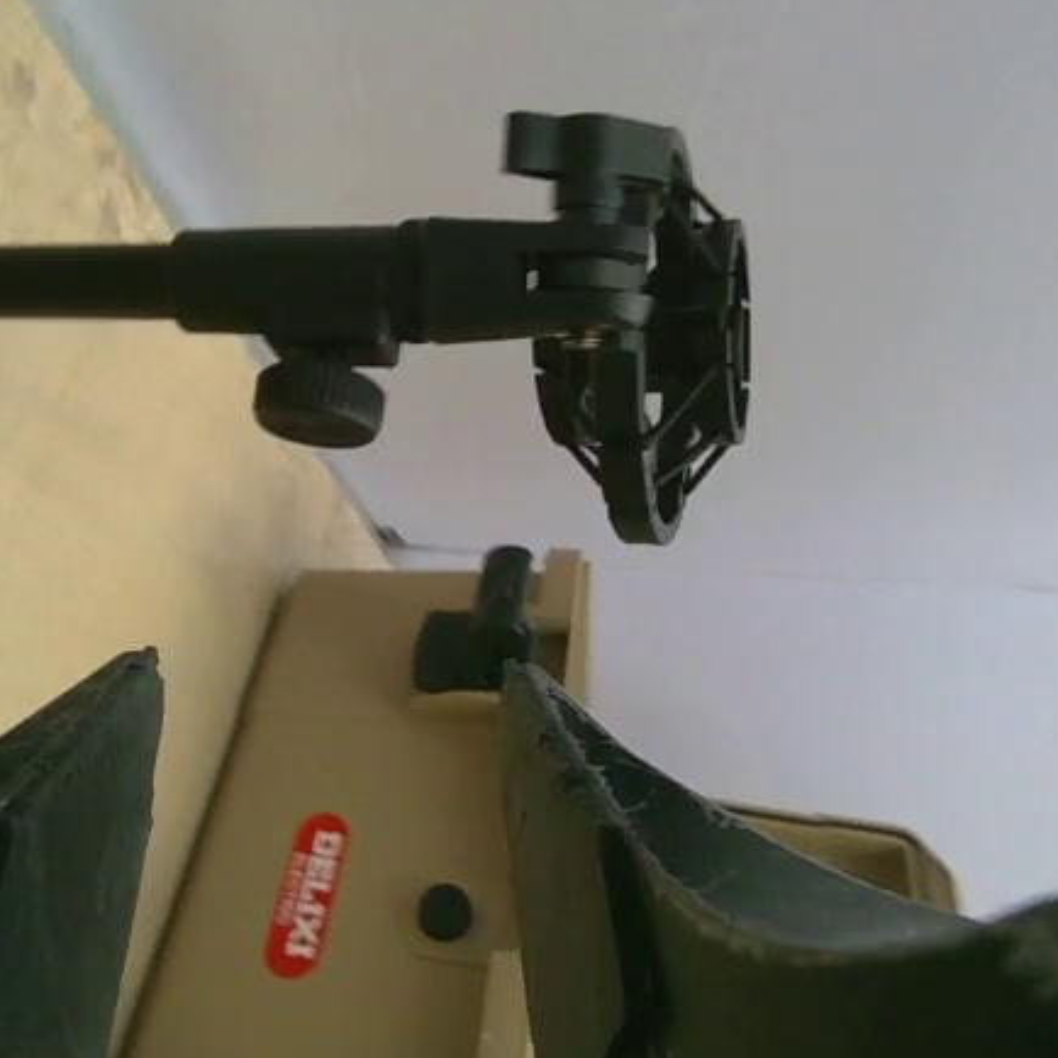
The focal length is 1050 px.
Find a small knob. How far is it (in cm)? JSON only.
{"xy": [315, 401], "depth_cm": 17.3}
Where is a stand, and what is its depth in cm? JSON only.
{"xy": [617, 281], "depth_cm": 16.5}
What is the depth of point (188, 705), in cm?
49.5
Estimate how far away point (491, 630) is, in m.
0.50
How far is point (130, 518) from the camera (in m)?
0.43
